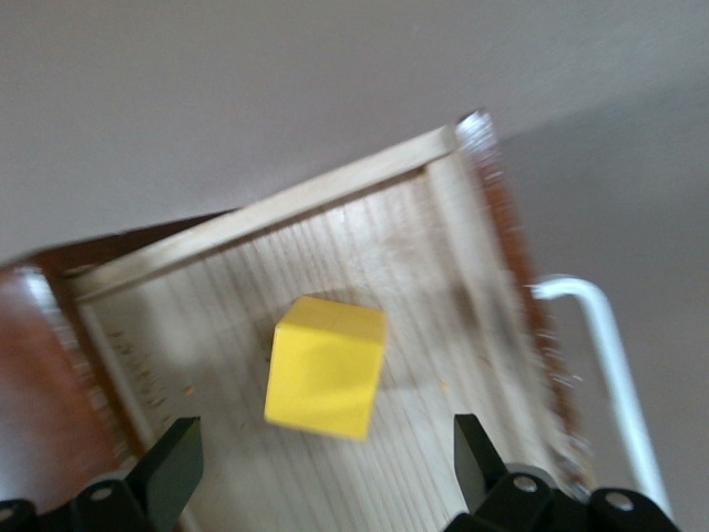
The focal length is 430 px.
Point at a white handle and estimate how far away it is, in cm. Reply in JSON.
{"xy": [594, 304], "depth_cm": 32.2}
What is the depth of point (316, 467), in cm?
25.6
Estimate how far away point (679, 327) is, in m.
0.316
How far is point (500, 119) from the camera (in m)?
0.306
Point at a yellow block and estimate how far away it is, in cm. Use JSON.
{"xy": [328, 343], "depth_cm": 19.3}
